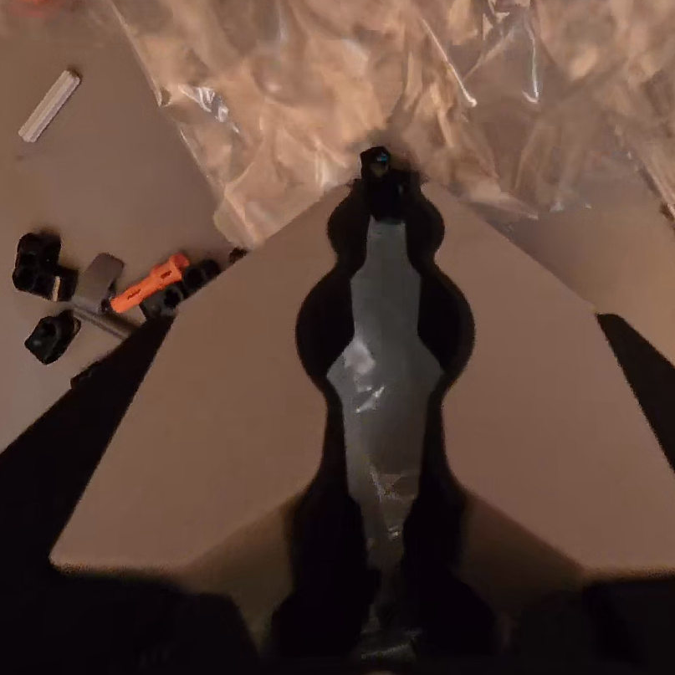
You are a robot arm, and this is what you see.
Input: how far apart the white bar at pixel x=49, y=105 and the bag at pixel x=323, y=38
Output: Around 0.079 m, point to point.
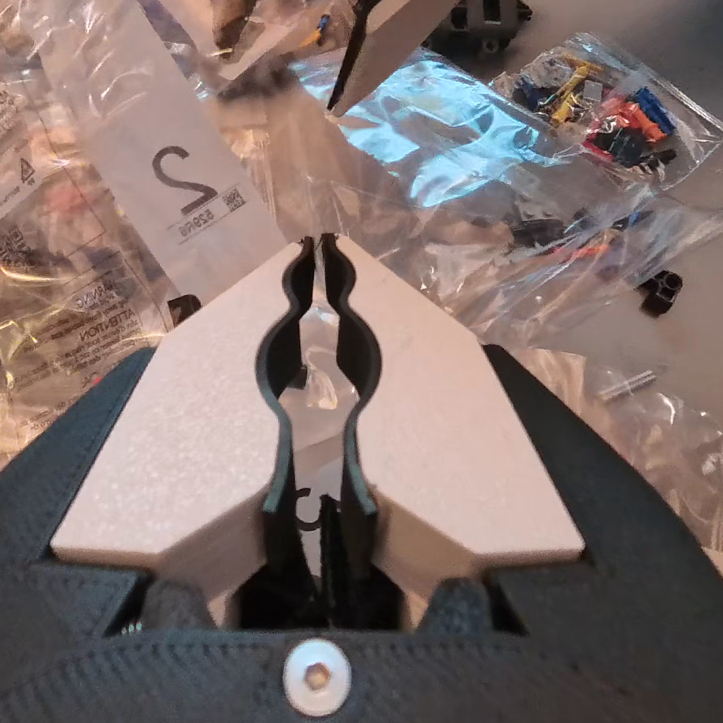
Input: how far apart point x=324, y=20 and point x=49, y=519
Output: Around 0.250 m, point to point.
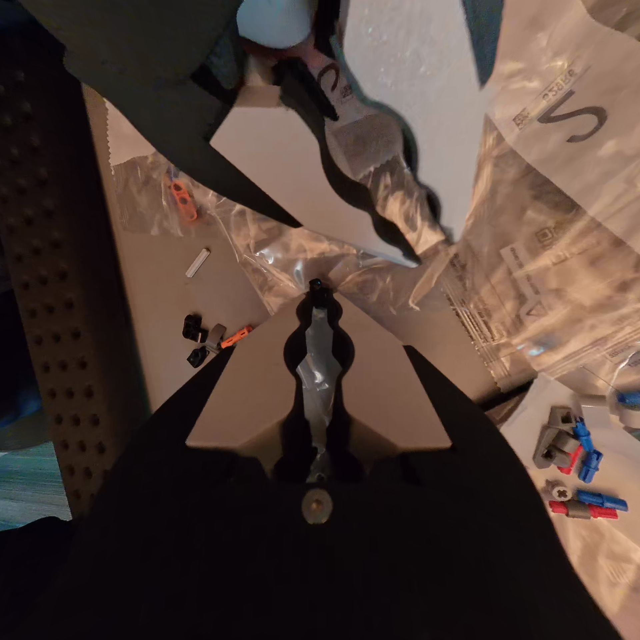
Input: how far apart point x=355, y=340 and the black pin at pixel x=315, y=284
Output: Around 0.055 m, point to point.
